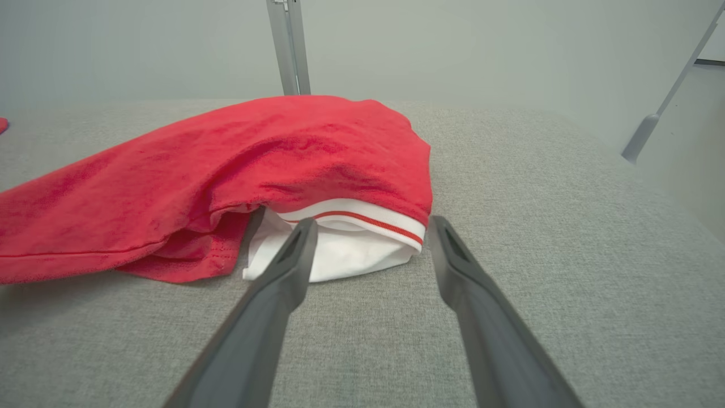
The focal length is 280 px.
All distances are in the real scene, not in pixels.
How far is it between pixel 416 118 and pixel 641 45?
70.1 cm

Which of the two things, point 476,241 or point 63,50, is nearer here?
point 476,241

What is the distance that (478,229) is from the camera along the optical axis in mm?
218

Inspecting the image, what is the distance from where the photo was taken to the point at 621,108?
2.394 ft

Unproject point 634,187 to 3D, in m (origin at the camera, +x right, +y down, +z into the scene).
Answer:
(0.273, -0.017, 0.271)

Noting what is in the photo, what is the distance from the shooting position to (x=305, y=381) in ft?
0.48

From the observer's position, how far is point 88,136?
1.094 feet

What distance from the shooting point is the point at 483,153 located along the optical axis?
0.30 meters

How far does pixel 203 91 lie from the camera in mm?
752

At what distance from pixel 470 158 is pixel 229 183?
0.767 feet

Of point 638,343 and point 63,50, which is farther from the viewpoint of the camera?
point 63,50

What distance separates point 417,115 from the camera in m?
0.38

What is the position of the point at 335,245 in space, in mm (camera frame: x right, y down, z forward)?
(-18, 29, 193)

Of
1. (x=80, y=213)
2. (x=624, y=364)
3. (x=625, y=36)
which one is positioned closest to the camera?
(x=624, y=364)

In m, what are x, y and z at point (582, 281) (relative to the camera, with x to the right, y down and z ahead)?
(0.150, 0.053, 0.186)

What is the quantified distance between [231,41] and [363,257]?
0.72 m

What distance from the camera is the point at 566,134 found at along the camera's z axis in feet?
1.18

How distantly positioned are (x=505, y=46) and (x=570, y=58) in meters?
0.17

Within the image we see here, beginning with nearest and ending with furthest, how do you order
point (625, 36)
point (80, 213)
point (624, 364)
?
point (624, 364) < point (80, 213) < point (625, 36)

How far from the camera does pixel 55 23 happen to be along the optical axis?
2.114 feet

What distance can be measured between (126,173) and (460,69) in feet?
2.38

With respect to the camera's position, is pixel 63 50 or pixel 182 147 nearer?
pixel 182 147

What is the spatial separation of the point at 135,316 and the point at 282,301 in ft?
0.51
